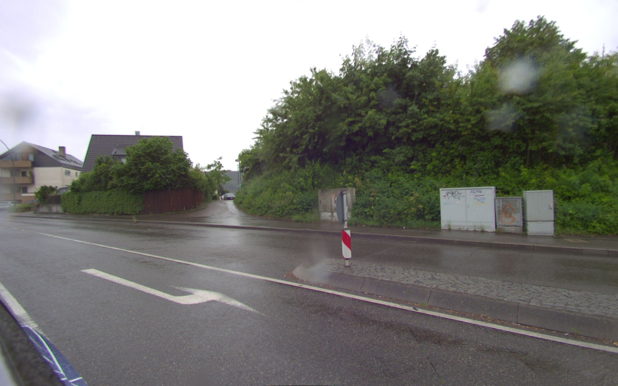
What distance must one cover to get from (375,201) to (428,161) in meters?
3.61

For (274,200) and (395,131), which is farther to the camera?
(274,200)

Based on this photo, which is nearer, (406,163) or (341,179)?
(406,163)

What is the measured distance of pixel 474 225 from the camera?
1155cm

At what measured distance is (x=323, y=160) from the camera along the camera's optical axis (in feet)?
63.3

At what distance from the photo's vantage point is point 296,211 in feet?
54.3

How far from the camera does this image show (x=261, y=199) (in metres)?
19.8

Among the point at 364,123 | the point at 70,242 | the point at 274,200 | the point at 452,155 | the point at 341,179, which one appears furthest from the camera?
the point at 274,200

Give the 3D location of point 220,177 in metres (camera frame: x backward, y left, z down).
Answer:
(-46.75, 12.28, -2.07)

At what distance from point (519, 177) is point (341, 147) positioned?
9146 millimetres

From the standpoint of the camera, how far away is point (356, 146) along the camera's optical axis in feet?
57.8

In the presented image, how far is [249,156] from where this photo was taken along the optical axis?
96.0 feet

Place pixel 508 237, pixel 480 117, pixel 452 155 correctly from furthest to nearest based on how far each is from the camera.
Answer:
pixel 452 155 > pixel 480 117 > pixel 508 237

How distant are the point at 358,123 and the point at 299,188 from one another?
4.79 meters

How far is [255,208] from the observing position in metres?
19.5

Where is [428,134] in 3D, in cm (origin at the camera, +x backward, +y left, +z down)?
(-1542, -599, -267)

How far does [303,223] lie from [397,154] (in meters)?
5.58

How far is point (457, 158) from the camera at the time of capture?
1521 cm

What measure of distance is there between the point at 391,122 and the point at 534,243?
8.84 m

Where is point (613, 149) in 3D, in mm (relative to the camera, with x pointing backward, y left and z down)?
(-13576, -13051, -1738)

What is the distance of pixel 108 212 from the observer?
24.2 metres

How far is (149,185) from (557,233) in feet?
72.8

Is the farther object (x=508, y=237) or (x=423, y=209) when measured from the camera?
(x=423, y=209)
